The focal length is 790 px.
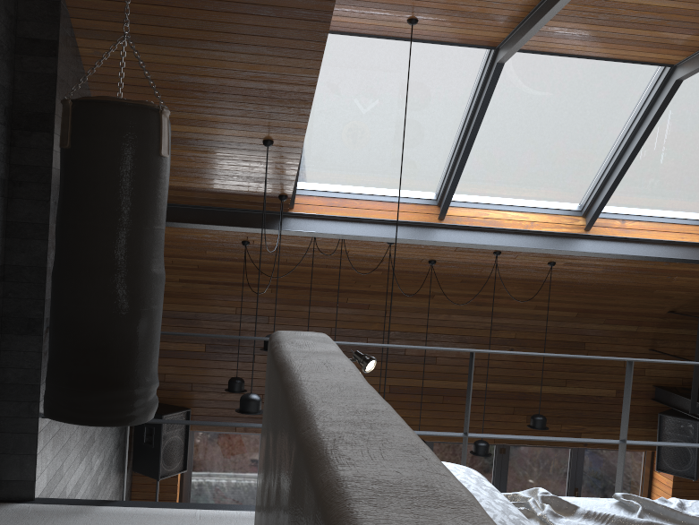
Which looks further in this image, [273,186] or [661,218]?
[661,218]

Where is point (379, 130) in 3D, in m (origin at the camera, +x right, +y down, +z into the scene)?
(0.23, -1.04, 6.30)

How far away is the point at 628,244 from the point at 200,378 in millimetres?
4654

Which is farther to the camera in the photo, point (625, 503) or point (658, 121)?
point (658, 121)

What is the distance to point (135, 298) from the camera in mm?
3038

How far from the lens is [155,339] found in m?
3.18

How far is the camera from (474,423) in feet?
30.2

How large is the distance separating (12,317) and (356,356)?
2073mm

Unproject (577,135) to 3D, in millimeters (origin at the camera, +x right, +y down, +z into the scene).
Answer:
(1817, -1009, 6439)

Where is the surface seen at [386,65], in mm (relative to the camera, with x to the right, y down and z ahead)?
(264, -1426, 5810)

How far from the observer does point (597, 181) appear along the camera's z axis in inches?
268

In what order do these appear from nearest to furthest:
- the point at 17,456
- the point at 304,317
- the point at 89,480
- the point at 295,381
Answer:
the point at 295,381 → the point at 17,456 → the point at 89,480 → the point at 304,317

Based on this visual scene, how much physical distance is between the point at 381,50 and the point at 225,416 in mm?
4752

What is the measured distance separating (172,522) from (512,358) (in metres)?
6.03

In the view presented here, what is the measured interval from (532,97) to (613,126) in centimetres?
77

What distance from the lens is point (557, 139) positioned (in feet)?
21.2

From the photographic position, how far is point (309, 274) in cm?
814

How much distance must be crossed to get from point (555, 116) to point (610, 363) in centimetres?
418

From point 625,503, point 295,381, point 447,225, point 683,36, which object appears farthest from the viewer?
point 447,225

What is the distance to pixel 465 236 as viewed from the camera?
686 cm

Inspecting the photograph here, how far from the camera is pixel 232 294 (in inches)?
338

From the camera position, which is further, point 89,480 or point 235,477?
point 235,477

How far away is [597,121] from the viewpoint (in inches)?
249
